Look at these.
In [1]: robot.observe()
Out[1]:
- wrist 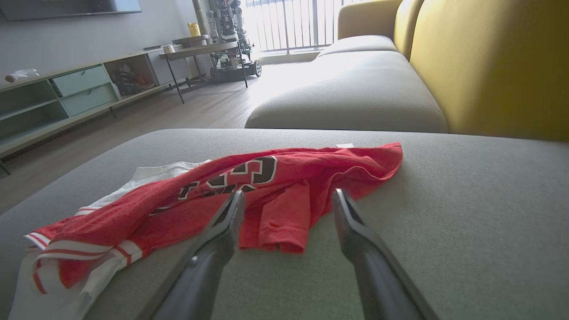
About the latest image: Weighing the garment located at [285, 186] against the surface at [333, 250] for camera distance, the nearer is the surface at [333, 250].
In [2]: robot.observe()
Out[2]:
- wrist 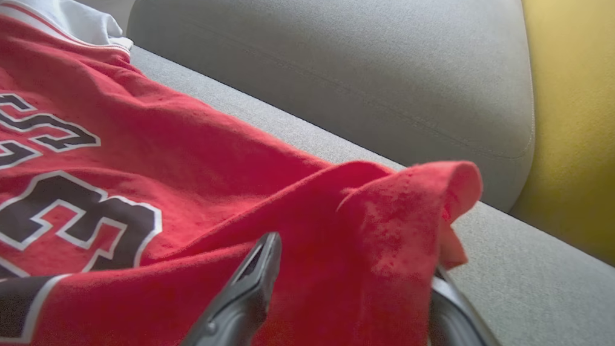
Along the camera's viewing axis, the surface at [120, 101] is 22.5 cm out.
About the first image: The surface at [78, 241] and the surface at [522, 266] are 37.7 cm apart.
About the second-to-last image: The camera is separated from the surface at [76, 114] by 170.2 cm.
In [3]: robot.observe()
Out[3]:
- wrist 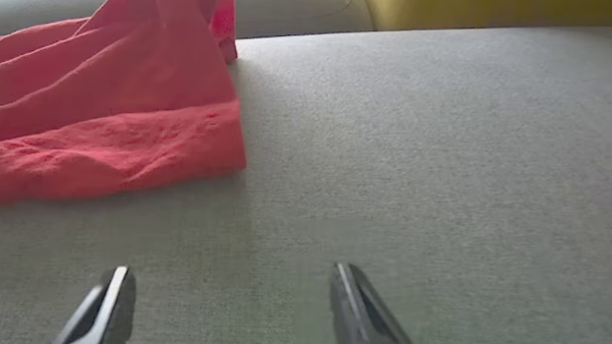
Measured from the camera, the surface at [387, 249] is 20.3 cm away.
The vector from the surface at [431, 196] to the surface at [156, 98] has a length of 15.1 cm.
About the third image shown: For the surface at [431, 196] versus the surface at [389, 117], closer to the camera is the surface at [431, 196].
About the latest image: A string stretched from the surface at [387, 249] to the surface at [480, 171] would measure 7.3 cm.
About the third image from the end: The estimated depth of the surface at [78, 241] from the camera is 19.0 cm.
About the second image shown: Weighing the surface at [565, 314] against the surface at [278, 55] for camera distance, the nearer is the surface at [565, 314].
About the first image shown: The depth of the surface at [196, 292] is 6.4 cm.
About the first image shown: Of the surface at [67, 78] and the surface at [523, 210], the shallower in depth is the surface at [523, 210].
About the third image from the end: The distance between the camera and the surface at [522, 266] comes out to 16.5 cm.
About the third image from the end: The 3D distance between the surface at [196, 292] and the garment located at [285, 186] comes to 17.7 cm.
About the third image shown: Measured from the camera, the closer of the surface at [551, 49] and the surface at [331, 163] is the surface at [331, 163].
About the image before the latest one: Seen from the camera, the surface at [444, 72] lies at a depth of 36.9 cm.
